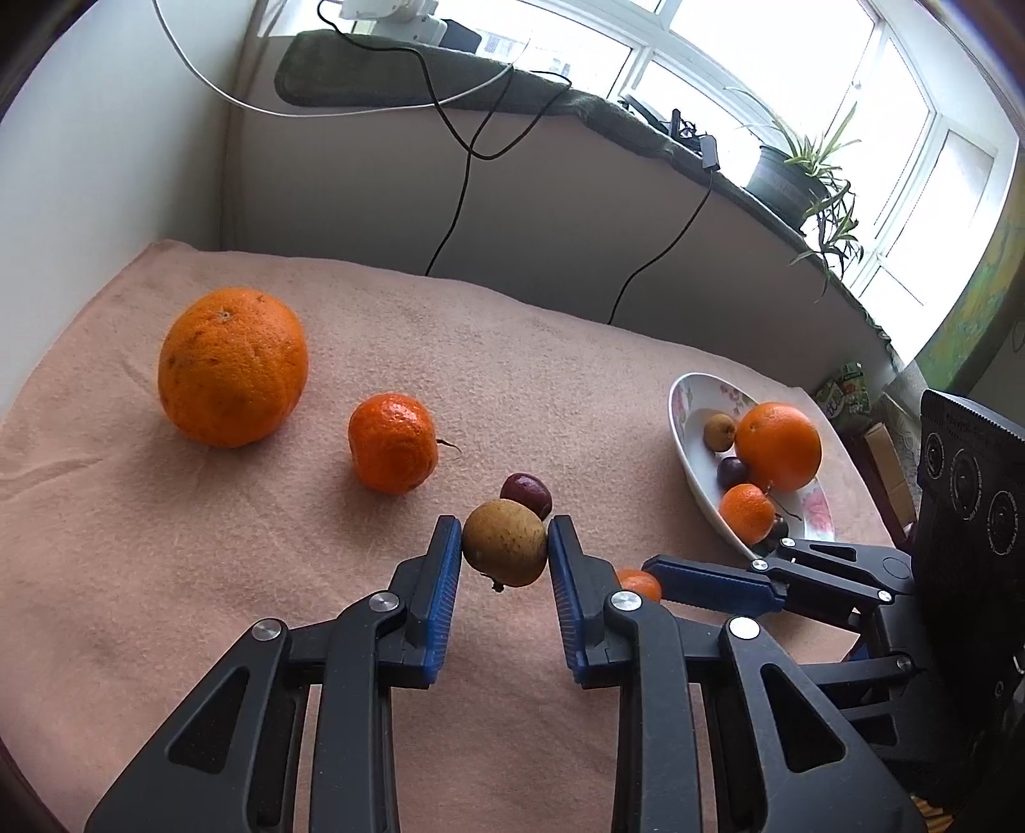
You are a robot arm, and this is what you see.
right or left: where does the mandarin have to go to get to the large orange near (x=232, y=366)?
left
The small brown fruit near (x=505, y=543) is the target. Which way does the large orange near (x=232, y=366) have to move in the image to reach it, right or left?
right
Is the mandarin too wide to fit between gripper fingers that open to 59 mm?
no
